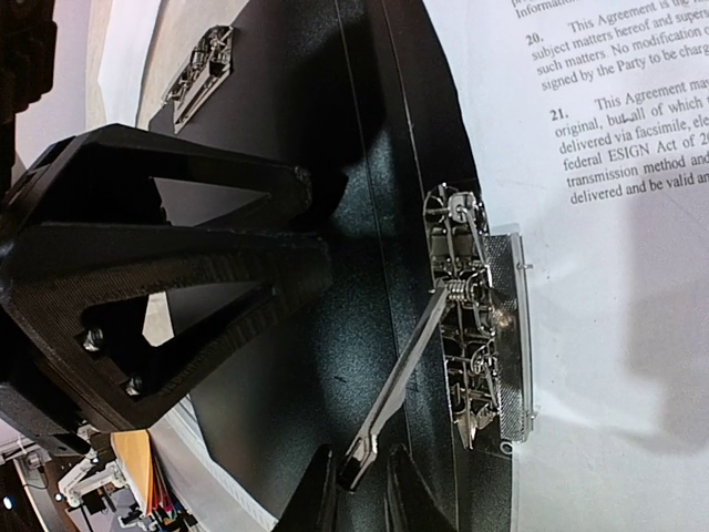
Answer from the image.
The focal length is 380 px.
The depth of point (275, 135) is 163 mm.
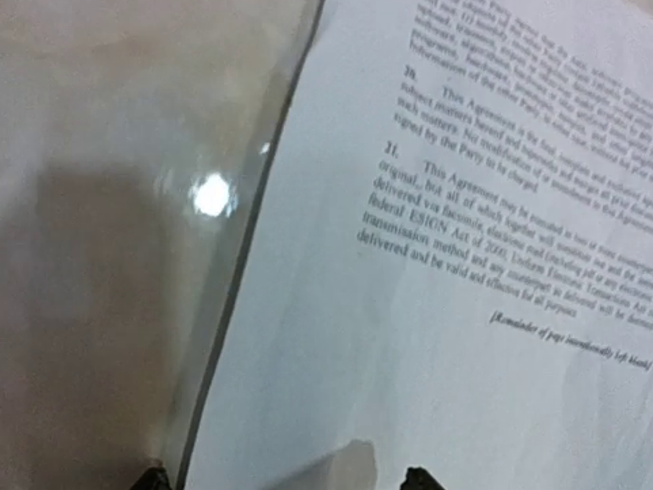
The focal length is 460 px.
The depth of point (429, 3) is 116 mm.
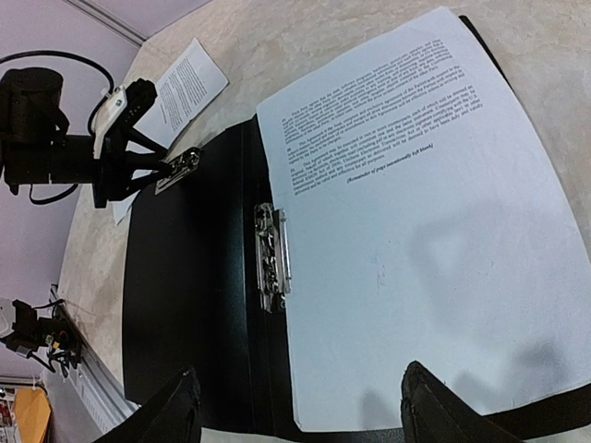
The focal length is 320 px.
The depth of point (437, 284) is 186 mm.
